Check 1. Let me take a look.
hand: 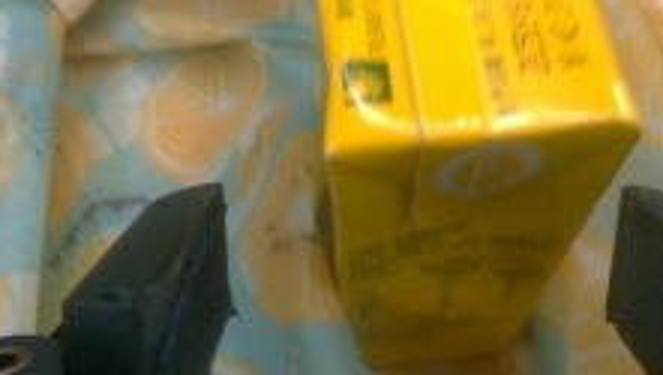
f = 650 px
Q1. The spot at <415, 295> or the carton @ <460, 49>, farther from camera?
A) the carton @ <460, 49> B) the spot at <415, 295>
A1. B

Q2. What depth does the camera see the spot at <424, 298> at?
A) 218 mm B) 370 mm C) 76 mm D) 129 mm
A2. D

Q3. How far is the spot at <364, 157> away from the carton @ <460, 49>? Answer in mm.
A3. 20 mm.

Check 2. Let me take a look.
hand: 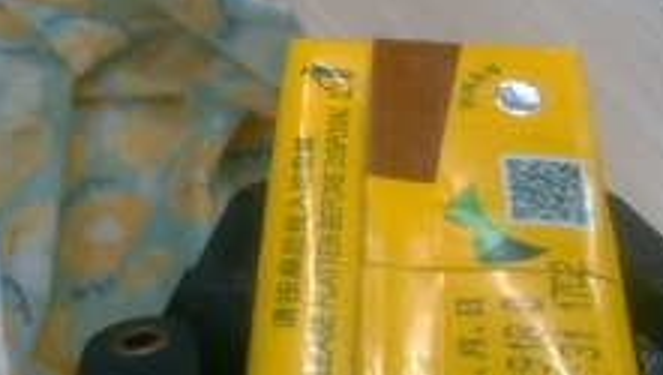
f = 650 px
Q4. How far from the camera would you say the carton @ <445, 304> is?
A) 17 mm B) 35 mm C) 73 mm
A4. C

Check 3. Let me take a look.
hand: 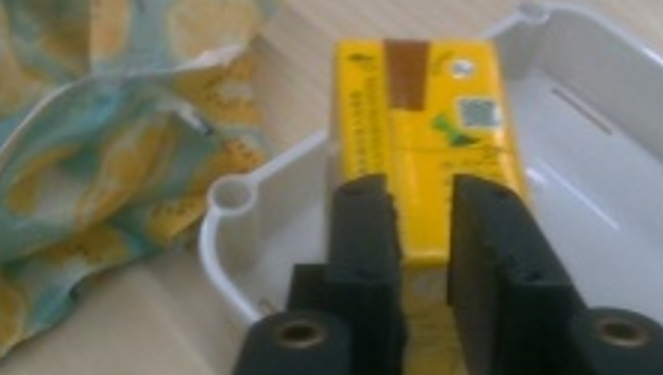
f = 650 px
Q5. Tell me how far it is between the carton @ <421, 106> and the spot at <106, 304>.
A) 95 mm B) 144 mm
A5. B

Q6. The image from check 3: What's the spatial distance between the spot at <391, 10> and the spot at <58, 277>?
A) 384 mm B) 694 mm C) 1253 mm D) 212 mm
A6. D

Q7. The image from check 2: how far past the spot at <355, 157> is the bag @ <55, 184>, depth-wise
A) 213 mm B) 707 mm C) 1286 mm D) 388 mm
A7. A

